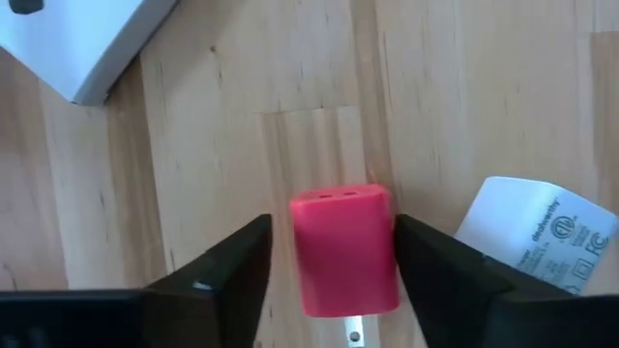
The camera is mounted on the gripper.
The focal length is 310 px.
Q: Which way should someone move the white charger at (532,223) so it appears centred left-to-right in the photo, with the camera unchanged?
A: left
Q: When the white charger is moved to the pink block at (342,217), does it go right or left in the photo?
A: left
